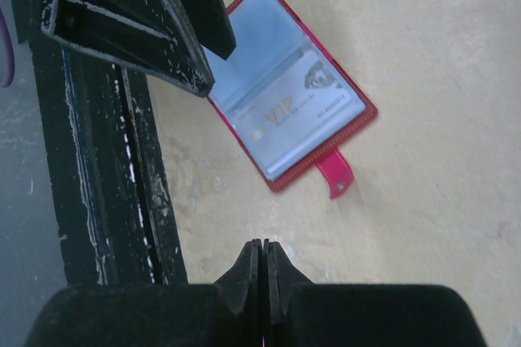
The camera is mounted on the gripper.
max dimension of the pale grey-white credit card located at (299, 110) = 3.7 in
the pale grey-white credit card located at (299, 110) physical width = 2.6 in
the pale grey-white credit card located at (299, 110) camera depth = 9.8 in
